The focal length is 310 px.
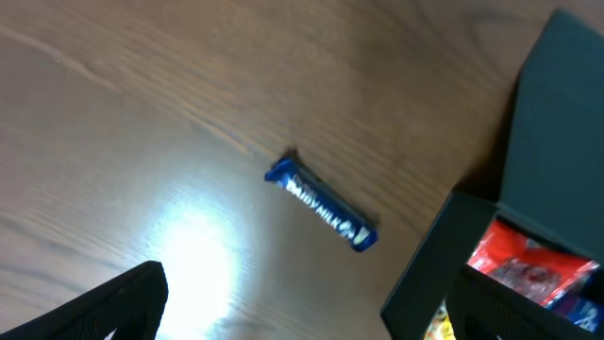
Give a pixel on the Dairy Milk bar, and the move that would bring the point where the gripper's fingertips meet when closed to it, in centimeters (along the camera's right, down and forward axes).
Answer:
(321,200), offset (2.0, -0.1, 24.0)

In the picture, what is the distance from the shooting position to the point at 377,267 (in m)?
0.377

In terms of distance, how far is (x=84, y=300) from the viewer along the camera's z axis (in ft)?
0.219

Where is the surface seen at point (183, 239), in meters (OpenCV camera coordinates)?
(-0.142, 0.081, 0.359)

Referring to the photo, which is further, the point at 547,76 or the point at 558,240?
the point at 547,76

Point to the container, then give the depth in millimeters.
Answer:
[546,123], 335 millimeters

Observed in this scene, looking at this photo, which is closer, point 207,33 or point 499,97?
point 207,33

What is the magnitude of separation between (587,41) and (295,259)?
0.427 meters

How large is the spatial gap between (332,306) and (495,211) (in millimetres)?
217

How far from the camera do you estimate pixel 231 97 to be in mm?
341

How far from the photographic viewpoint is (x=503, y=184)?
0.297 meters

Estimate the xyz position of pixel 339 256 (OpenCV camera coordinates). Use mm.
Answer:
(43, 104, 373)

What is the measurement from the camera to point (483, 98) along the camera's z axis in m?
0.358

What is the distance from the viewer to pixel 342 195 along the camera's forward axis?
14.29 inches

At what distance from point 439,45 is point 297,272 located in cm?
31.2

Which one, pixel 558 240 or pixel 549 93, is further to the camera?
pixel 549 93

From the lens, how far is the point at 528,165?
0.310m

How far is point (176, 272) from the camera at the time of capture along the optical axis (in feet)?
1.194

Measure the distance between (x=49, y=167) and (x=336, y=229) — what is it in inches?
12.94
